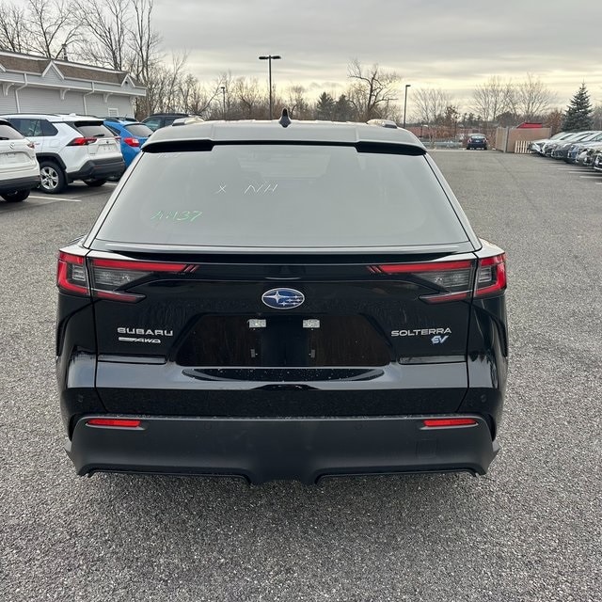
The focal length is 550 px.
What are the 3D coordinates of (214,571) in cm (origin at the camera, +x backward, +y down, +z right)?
(-224, 111, -35)

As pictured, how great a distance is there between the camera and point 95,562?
2275 mm

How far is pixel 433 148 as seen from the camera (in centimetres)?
5181

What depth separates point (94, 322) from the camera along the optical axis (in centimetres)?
209

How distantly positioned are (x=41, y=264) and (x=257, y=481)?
235 inches

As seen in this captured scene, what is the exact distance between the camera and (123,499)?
2662 millimetres

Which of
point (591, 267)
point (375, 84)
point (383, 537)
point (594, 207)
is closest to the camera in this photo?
point (383, 537)

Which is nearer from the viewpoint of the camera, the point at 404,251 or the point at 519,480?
the point at 404,251

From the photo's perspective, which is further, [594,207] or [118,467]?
[594,207]

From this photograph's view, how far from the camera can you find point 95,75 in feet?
114

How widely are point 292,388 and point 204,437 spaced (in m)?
0.39

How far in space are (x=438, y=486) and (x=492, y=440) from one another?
65 cm

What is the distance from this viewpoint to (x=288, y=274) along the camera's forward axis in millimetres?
1992

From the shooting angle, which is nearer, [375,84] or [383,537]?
[383,537]

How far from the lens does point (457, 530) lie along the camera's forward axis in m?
2.47

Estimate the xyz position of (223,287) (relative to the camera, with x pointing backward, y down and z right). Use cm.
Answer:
(-201, -5, -29)

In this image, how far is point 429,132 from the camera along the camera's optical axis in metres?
63.3

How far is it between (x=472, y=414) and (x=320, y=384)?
2.03 feet

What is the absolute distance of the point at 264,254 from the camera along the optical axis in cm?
201

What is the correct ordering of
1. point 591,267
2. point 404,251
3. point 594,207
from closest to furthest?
point 404,251, point 591,267, point 594,207

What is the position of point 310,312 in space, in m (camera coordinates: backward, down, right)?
(-2.04, 0.04, 0.04)

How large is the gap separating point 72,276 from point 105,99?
1487 inches

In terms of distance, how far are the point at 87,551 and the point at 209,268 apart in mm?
1362
